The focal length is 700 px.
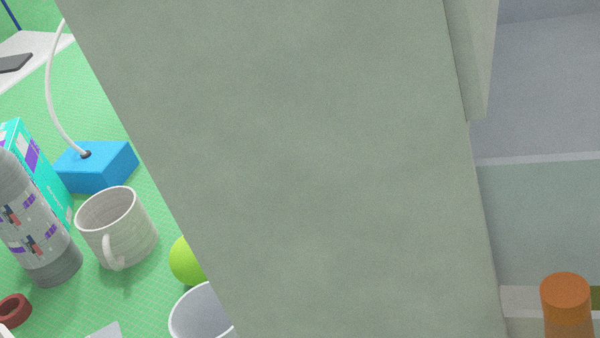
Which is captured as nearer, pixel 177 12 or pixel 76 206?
pixel 177 12

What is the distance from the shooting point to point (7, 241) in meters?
0.93

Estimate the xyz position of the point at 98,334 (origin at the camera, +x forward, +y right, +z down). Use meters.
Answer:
(0.879, -0.252, 0.207)

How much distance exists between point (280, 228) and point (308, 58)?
0.16m

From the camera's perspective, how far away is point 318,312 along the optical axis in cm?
60.0

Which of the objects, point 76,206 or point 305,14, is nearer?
point 305,14

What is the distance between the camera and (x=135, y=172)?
1154mm

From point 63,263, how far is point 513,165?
705mm

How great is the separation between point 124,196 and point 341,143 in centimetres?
60.1

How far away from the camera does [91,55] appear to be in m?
0.48

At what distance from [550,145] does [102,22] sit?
41.1 cm

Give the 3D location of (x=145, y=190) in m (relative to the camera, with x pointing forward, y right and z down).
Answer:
(1.102, -0.242, 0.034)

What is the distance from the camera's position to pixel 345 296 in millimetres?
577

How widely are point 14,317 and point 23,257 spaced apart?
8.0cm

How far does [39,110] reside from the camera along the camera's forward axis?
4.774 feet

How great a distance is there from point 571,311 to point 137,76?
12.59 inches

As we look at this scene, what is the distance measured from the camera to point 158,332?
2.793 feet

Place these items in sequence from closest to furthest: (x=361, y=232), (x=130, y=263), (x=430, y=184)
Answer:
(x=430, y=184)
(x=361, y=232)
(x=130, y=263)

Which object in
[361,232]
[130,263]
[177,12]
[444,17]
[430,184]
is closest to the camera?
[444,17]

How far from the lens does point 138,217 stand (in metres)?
0.95

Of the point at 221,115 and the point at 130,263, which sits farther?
the point at 130,263

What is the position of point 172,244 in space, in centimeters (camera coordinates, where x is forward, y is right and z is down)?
(97.6, -17.7, 10.5)

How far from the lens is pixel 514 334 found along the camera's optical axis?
57.4 cm
